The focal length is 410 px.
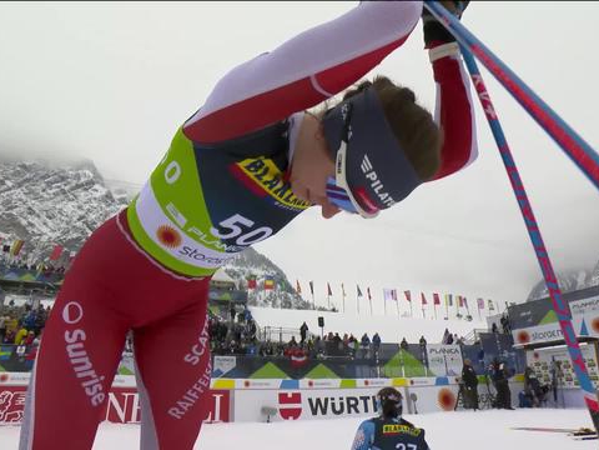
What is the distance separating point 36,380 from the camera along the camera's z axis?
1737 millimetres

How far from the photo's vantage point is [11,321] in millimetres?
17083

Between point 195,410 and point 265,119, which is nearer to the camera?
point 265,119

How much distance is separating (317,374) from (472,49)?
15.0 meters

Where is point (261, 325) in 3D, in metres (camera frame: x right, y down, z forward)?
(-3.84, 10.12, 41.49)

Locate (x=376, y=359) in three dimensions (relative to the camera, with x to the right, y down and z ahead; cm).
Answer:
(306, 534, 1634)

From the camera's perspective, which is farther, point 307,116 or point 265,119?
point 307,116

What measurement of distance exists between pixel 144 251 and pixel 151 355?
0.58m

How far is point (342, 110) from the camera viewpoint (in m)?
1.50

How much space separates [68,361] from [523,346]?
25.1m

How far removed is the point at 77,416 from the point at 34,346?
1254 centimetres

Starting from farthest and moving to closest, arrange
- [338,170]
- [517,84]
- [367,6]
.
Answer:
[338,170] > [367,6] > [517,84]

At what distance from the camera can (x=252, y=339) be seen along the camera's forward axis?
1998cm

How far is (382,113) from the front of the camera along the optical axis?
1.39 metres

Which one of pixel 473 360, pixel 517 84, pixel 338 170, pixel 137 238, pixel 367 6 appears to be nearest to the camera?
pixel 517 84

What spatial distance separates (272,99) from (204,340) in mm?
1487

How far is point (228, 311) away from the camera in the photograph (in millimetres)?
26887

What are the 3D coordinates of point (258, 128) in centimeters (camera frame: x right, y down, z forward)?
(-14, -34, 144)

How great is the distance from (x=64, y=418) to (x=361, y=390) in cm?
1460

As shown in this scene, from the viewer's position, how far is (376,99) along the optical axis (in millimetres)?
1418

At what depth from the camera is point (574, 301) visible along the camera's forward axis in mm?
21979

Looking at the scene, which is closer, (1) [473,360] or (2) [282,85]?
(2) [282,85]

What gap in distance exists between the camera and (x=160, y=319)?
219 cm
